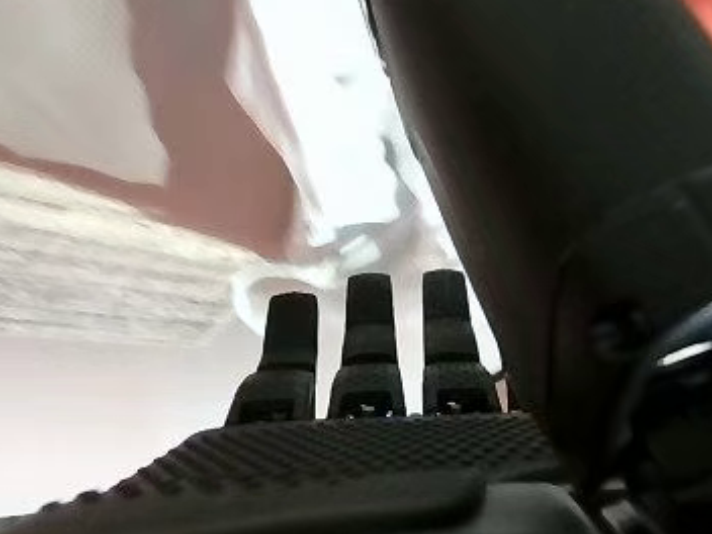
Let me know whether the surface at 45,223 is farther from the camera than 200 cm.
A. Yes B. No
B.
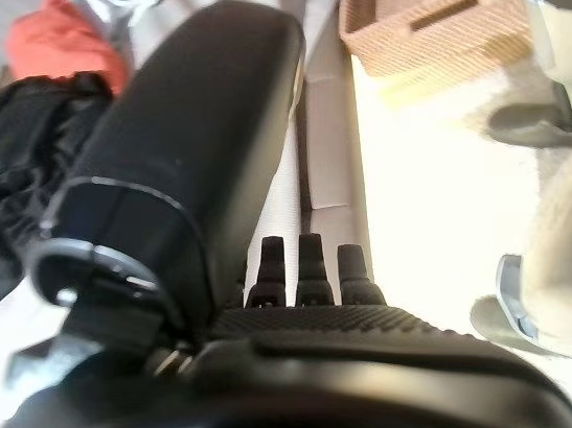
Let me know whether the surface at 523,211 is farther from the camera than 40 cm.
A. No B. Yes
B.
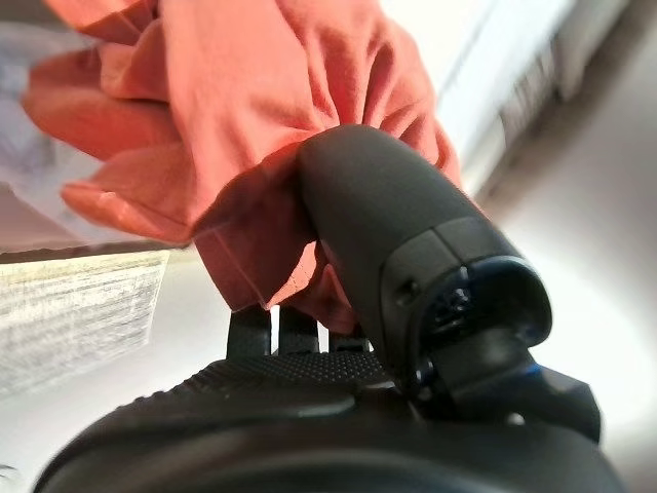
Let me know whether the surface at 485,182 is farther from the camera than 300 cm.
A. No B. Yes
A.
